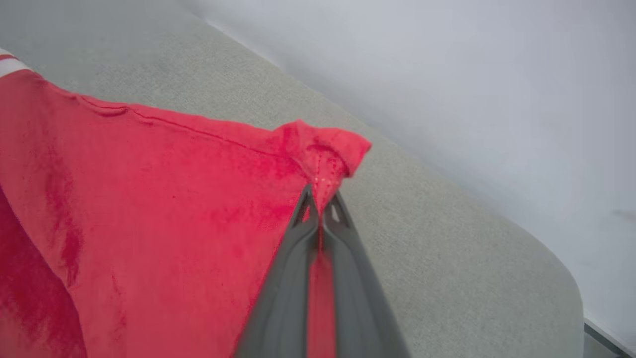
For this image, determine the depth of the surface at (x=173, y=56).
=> 35.7 centimeters
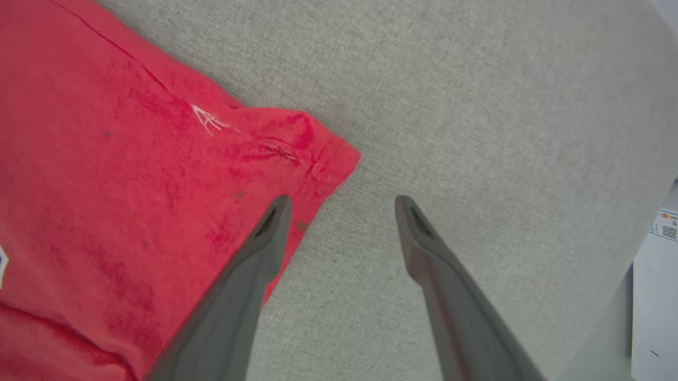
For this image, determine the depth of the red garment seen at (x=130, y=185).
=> 13.7 centimeters
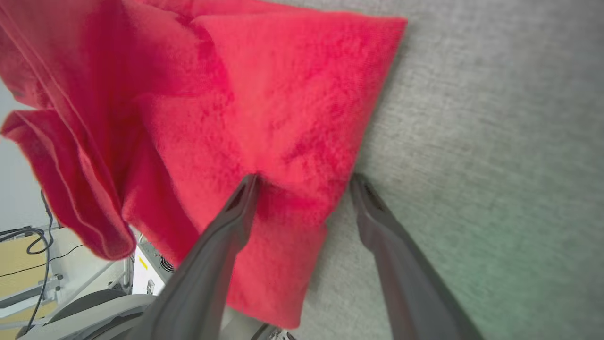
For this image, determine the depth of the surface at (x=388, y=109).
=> 8.9 centimeters
